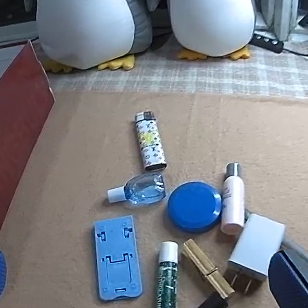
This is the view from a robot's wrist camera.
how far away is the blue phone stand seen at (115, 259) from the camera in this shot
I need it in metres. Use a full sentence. The blue phone stand seen at (115, 259) is at a depth of 0.272 m.
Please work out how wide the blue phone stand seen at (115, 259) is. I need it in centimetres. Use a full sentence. The physical width of the blue phone stand seen at (115, 259) comes out to 3.8 cm.
